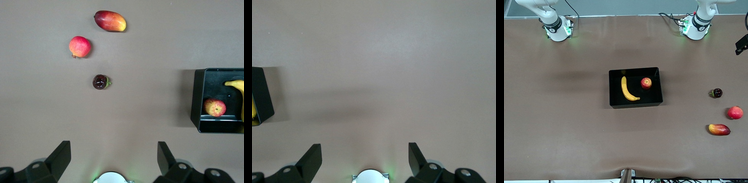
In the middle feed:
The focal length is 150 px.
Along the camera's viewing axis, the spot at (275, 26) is 24.8 in out.
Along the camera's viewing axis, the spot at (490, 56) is 25.3 in out.
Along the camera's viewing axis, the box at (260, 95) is 24.0 in out.
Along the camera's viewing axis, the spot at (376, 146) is 28.7 in out.
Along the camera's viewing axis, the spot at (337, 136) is 28.4 in out.
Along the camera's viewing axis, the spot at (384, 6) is 24.0 in out.
